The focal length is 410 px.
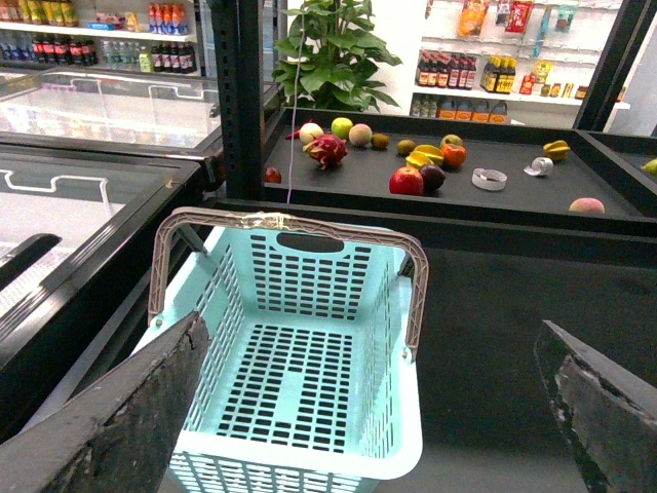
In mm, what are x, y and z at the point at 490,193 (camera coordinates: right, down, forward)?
(498, -179, 1253)

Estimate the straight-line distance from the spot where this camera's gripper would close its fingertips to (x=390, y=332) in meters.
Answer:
0.418

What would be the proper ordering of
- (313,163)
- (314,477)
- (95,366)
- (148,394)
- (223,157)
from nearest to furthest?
(148,394) → (314,477) → (95,366) → (223,157) → (313,163)

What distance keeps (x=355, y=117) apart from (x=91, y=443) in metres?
1.675

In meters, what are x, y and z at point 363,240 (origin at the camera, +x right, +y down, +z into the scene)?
(0.036, -0.011, 0.413)

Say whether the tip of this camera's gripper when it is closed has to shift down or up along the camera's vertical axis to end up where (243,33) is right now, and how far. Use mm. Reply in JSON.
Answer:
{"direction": "up", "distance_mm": 438}

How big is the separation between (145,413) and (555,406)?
86 millimetres

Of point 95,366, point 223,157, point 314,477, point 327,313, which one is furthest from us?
point 223,157

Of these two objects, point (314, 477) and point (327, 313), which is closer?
point (314, 477)

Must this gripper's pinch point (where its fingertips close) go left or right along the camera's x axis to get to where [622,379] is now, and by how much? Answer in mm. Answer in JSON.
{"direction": "right", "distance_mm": 45}

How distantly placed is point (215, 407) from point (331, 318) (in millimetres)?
247

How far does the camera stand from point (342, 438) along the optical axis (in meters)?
0.555

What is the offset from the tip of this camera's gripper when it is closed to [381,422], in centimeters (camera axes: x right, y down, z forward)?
(4.8, 16.6, 34.1)

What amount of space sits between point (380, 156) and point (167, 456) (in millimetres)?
1447

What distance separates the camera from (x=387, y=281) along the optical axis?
1.948 ft

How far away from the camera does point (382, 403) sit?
0.458m

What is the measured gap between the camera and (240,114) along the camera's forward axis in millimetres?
868

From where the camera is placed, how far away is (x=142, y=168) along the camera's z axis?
2.911 ft

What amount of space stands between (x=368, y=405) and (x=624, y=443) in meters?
0.501

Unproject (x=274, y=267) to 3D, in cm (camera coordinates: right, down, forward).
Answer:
(-8.9, 2.6, 68.9)

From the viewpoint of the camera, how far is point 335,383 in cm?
63.0

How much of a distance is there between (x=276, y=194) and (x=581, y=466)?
3.251 feet

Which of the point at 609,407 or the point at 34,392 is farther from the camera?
the point at 34,392

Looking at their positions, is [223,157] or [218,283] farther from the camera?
[223,157]

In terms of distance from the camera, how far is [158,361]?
7.9 centimetres

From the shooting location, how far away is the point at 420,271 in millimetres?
411

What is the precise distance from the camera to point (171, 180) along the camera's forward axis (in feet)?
2.745
